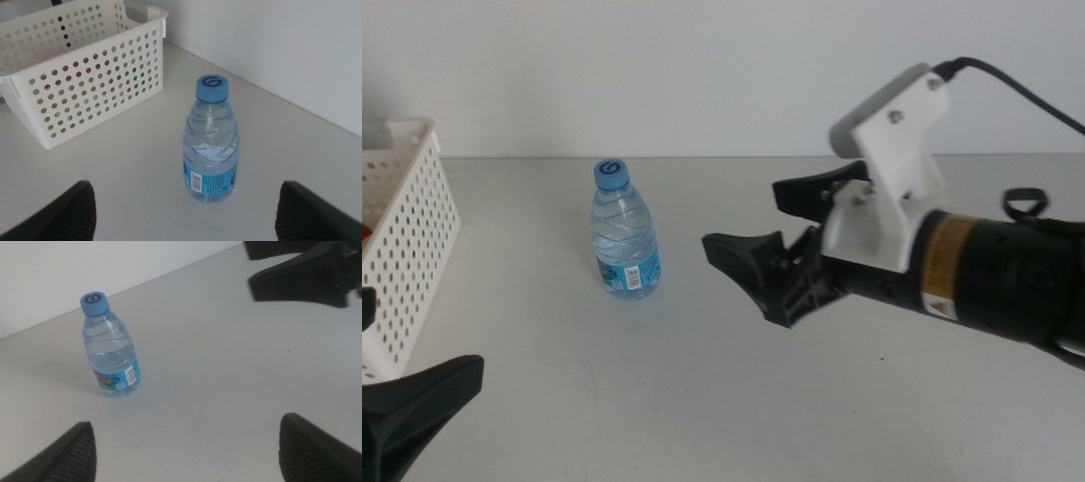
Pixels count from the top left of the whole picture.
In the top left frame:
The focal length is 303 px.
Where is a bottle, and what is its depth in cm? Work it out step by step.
Location: (210, 144)
Edge pixels: (183, 136), (237, 139)
Size in the image = sqrt((237 - 183)^2 + (139 - 136)^2) = 54 px
Physical size: about 5.9 cm
Depth = focal length * physical size / size in the image = 303 * 5.9 / 54 = 33.1 cm
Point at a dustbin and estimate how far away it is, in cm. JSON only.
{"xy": [84, 73], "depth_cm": 43.9}
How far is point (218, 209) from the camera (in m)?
0.370
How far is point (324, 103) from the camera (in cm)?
47.7
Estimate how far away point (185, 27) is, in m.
0.671
